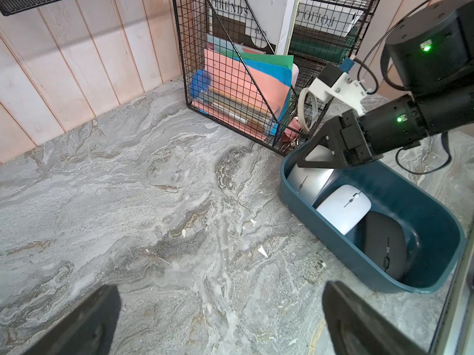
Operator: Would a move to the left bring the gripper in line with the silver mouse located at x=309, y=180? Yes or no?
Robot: No
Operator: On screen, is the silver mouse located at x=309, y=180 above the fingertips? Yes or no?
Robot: Yes
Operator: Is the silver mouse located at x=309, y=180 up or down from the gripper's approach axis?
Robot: Down
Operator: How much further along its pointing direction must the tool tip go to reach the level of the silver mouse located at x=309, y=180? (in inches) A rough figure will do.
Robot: 10 in
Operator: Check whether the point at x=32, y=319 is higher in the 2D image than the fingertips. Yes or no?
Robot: No
